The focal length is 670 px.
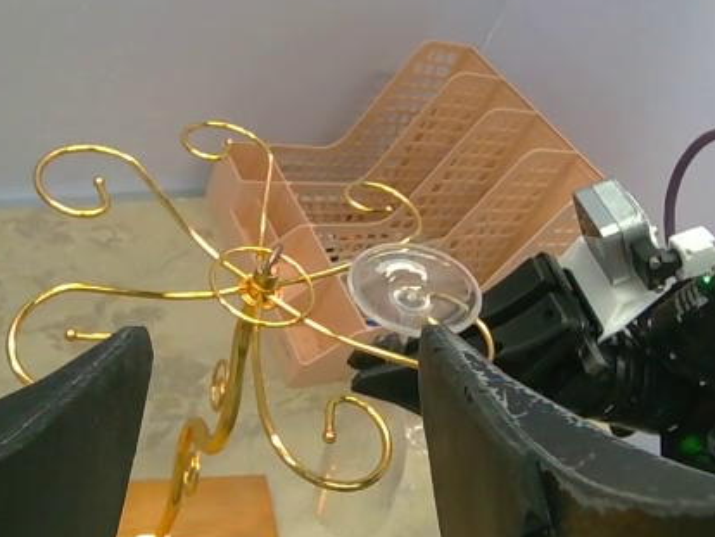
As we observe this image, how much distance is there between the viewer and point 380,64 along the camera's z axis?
0.95 meters

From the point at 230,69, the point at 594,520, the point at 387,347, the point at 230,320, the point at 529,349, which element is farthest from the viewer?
the point at 230,69

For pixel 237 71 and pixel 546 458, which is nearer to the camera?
pixel 546 458

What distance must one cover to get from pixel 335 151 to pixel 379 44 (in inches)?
6.29

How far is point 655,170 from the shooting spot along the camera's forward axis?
86.1 cm

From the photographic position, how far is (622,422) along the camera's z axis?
15.79 inches

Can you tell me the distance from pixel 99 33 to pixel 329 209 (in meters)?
0.37

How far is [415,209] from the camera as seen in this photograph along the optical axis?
2.714 feet

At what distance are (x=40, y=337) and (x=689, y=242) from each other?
0.57 m

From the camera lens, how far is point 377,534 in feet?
2.12

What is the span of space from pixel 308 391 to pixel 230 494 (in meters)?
0.17

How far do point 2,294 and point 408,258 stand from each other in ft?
1.60

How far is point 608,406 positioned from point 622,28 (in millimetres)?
651

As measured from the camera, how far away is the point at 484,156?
84.8 centimetres

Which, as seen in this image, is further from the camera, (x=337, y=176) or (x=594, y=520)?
(x=337, y=176)

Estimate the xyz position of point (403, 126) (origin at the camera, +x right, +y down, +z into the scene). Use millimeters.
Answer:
(65, -204, 962)

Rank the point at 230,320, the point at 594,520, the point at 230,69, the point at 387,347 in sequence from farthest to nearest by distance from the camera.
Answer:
the point at 230,69
the point at 230,320
the point at 387,347
the point at 594,520

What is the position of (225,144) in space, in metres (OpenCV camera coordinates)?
(-0.171, -0.161, 0.854)

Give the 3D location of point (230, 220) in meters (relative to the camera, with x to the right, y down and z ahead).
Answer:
(-0.161, -0.062, 0.841)

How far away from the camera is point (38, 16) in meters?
0.65

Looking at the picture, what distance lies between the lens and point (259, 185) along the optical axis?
82.5 centimetres

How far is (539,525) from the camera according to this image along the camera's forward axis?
0.08 metres

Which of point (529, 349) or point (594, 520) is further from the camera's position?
point (529, 349)
